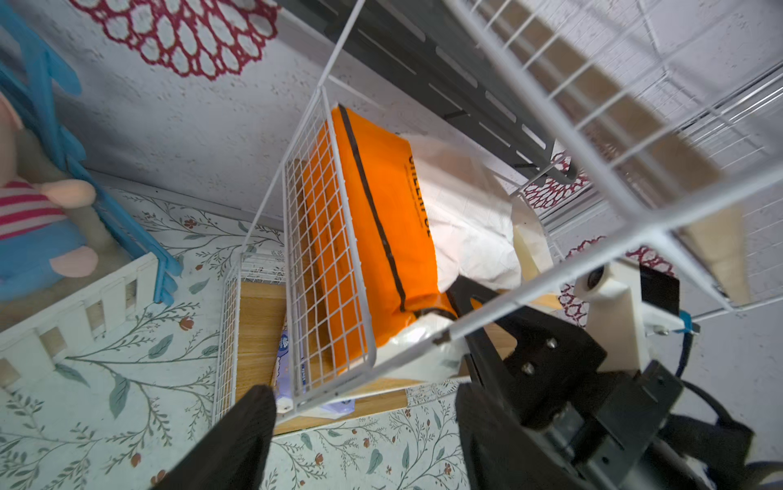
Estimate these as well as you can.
- Should you shift left or right to be lined up with the crib at pixel [61, 330]? Reply in plain English.
- Relative to my fingers, the crib at pixel [61, 330] is on my left.
- How far does the arm still need to advance before the fingertips are even with the crib at pixel [61, 330]? Reply in plain English.
- The remaining forward travel before the fingers are even with the crib at pixel [61, 330] is 12 centimetres.
